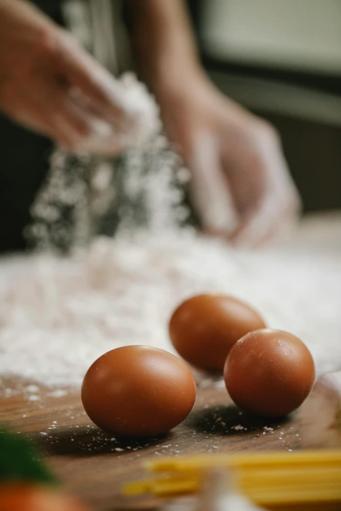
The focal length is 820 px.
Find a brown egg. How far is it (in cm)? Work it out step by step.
Location: (138, 391)
Edge pixels: (81, 393), (194, 390)
Apparent size = sqrt((194 - 81)**2 + (393 - 390)**2) = 113 px
True size ~ 5.5 cm
Distance = focal length * true size / apparent size = 820 * 5.5 / 113 = 39.9 cm
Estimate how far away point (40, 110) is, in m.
0.57
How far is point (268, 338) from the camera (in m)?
0.42
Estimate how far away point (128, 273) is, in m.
0.56
